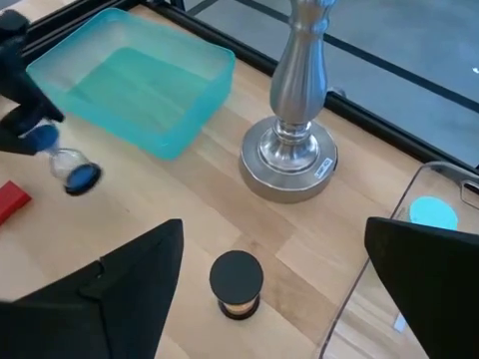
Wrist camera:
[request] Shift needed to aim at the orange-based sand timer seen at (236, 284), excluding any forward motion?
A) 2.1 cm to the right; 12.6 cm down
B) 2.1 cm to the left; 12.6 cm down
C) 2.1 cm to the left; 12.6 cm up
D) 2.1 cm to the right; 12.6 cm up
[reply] B)
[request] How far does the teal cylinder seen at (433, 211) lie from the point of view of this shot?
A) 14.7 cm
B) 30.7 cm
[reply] B)
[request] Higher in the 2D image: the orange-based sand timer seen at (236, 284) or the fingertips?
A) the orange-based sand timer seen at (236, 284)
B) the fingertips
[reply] B)
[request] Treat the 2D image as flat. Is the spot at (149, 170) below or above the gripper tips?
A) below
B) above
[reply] B)
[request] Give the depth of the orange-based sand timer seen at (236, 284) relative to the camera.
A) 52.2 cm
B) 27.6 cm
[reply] B)
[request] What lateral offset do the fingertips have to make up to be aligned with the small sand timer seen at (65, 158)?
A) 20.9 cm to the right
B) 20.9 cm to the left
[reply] B)
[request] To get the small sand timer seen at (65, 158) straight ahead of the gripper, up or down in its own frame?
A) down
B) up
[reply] A)
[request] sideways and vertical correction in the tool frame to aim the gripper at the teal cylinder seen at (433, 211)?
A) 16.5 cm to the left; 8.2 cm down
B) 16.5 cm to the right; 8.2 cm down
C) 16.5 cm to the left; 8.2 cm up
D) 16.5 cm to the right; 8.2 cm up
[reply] B)
